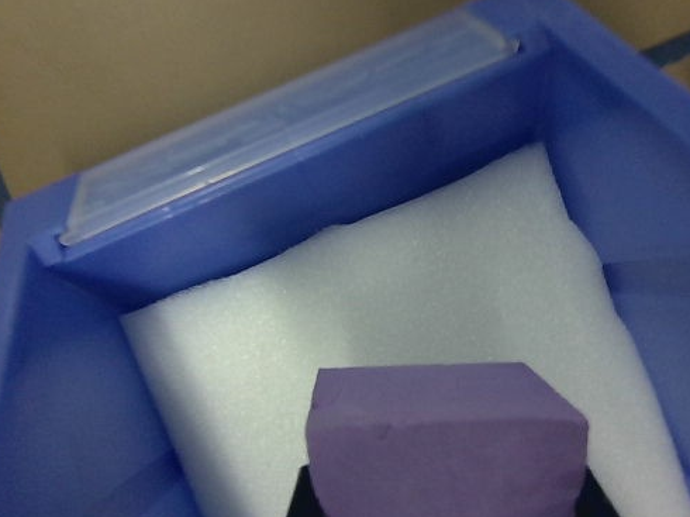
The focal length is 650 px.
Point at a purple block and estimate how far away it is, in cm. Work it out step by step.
Pixel: (448, 468)
Endpoints: (313, 483), (582, 483)
Apparent span = 582 - 313 = 269 px
Actual span: about 5.6 cm
Distance = focal length * actual span / apparent span = 650 * 5.6 / 269 = 13.5 cm
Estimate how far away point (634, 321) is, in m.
0.229
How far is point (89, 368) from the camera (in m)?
0.208
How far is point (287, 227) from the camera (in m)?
0.232
